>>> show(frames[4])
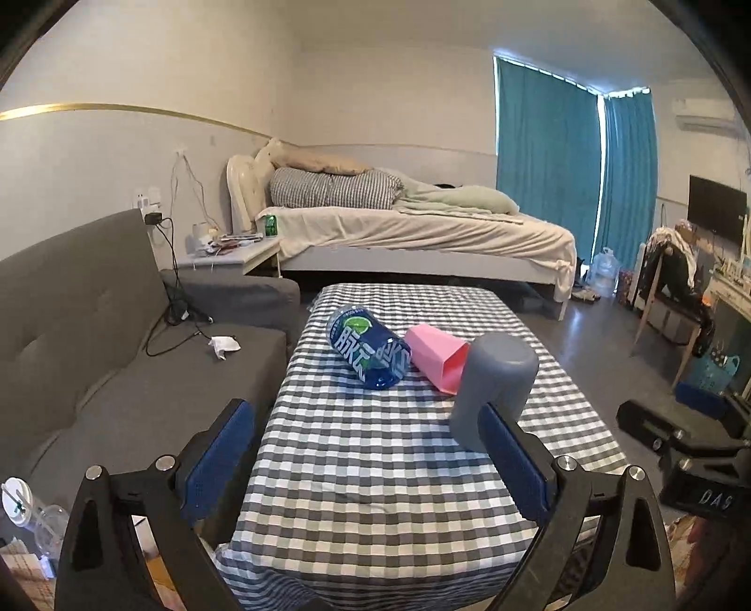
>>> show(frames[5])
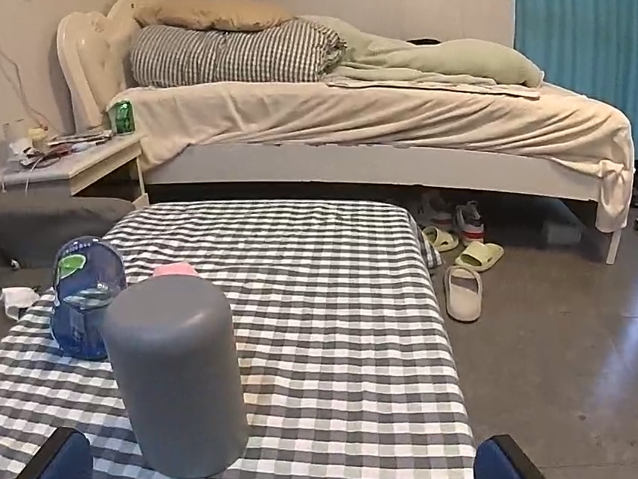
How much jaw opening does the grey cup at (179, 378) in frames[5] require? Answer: roughly 0.066 m
